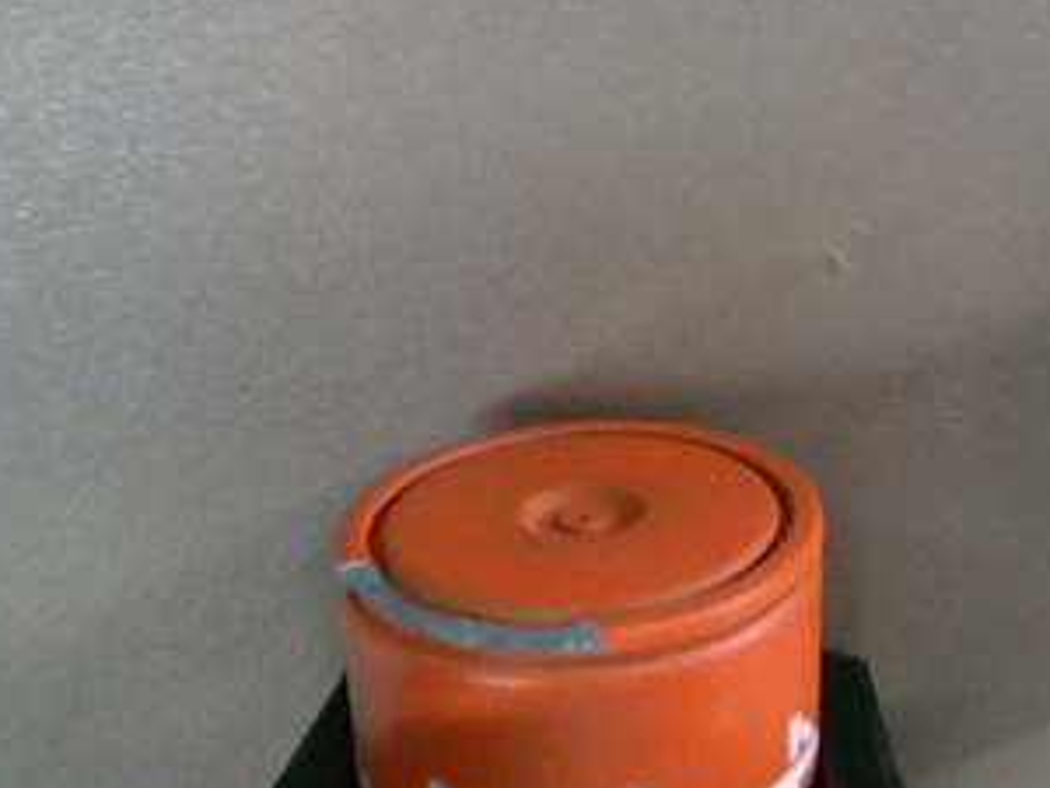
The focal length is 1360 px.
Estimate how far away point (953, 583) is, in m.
0.151
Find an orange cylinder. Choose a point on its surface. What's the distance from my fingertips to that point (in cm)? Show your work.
Where the fingertips would meet: pixel (608, 734), depth ≈ 16.4 cm
Orange cylinder: pixel (582, 733), depth ≈ 11.0 cm
Ahead = object depth - fingertip depth = 11.0 - 16.4 = -5.4 cm
Right of the fingertips ≈ 0.1 cm
Down from the fingertips ≈ -2.0 cm
Distance = √(ahead² + right² + down²) = √((-5.4)² + 0.1² + (-2.0)²) = 5.8 cm
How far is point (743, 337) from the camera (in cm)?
14.4
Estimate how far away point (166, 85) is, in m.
0.138
